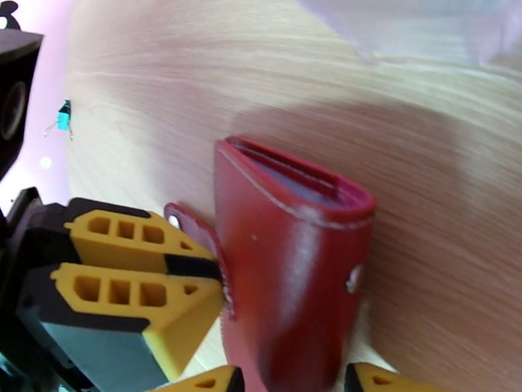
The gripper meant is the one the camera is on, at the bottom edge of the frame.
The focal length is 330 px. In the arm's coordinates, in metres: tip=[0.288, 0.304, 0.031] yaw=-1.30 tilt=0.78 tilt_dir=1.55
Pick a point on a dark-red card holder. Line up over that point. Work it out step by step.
Dark-red card holder: at (295, 223)
Where the gripper would land: (297, 378)
Gap right in the image ~ 0.004 m
Gap up in the image ~ 0.051 m
Image right, in the arm's axes = (cos(yaw), sin(yaw)) = (cos(-1.30), sin(-1.30)) = (0.267, -0.964)
Image up, in the arm's axes = (-sin(yaw), cos(yaw)) = (0.964, 0.267)
Move = gap right * image right + gap up * image up = 0.004 * (0.267, -0.964) + 0.051 * (0.964, 0.267) = (0.050, 0.010) m
Target = tip + move = (0.288, 0.304) + (0.050, 0.010) = (0.338, 0.314) m
Length of the move = sqrt(0.050**2 + 0.010**2) = 0.051 m
Already lined up (within 0.02 m)? 0.051 >= 0.02, so no
